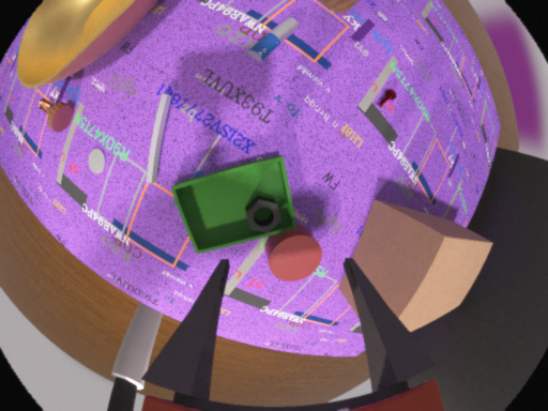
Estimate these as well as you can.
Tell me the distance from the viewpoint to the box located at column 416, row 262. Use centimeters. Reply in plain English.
Along the camera's viewing axis, the box located at column 416, row 262 is 11.8 cm out.
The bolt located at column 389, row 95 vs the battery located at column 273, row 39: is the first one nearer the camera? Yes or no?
No.
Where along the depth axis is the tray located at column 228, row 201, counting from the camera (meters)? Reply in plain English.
Seen from the camera, the tray located at column 228, row 201 lies at a depth of 0.156 m.
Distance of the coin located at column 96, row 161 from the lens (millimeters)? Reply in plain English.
From where the picture was taken, the coin located at column 96, row 161 is about 121 mm away.
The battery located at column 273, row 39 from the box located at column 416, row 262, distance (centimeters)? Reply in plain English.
Taking depth into account, the battery located at column 273, row 39 and the box located at column 416, row 262 are 20.8 cm apart.
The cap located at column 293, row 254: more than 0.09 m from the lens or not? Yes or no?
Yes.
